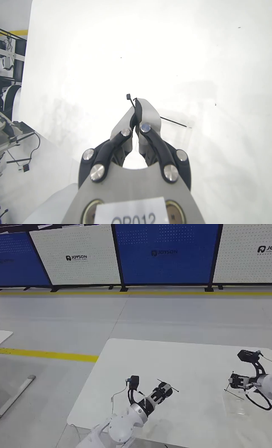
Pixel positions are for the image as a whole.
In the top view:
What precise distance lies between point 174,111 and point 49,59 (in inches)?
20.07

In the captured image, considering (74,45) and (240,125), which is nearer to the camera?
(240,125)

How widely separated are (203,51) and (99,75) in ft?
0.858

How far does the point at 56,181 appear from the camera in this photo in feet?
5.307

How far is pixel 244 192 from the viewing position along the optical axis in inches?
6.60

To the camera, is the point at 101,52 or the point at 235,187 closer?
the point at 235,187

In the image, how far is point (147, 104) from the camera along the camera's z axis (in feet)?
0.366

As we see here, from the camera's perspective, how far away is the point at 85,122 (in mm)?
311

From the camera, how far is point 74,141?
331 millimetres

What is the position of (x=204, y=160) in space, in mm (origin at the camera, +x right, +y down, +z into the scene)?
(132, 105, 190)

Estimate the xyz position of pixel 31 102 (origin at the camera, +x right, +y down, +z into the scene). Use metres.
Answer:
(-0.500, -0.023, 0.439)

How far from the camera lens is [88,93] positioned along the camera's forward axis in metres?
0.303

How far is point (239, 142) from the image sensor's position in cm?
17.0

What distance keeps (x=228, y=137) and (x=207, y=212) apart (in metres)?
0.156

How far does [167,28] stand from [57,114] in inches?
18.01

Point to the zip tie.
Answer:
[128,97]

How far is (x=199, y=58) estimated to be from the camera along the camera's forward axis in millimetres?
189
